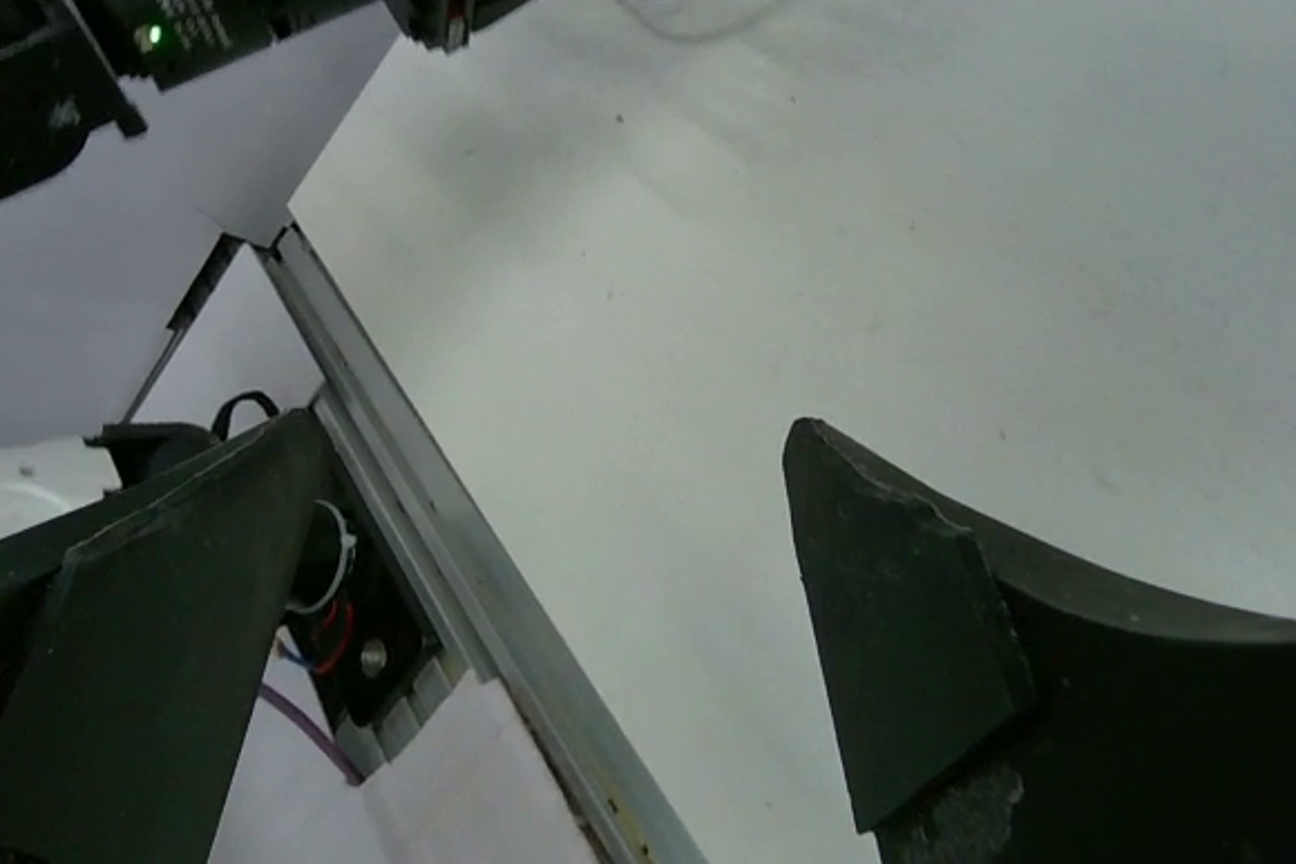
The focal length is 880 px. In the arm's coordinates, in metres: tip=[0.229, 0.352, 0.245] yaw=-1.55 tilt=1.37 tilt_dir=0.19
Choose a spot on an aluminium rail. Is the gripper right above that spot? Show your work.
Aluminium rail: at (474, 597)
Going straight down, the gripper lands at: (960, 592)
Gap right in the picture ≈ -0.245 m
Gap up in the picture ≈ 0.018 m
Picture right, in the arm's axes = (cos(yaw), sin(yaw)) = (cos(-1.55), sin(-1.55)) = (0.021, -1.000)
Picture up, in the arm's axes = (-sin(yaw), cos(yaw)) = (1.000, 0.021)
Move = gap right × picture right + gap up × picture up = -0.245 × (0.021, -1.000) + 0.018 × (1.000, 0.021) = (0.013, 0.245) m
Goal = tip + move = (0.229, 0.352) + (0.013, 0.245) = (0.242, 0.597) m
Length of the move = √(0.013² + 0.245²) = 0.245 m
Lined up (within 0.02 m)? 0.245 ≥ 0.02, so no
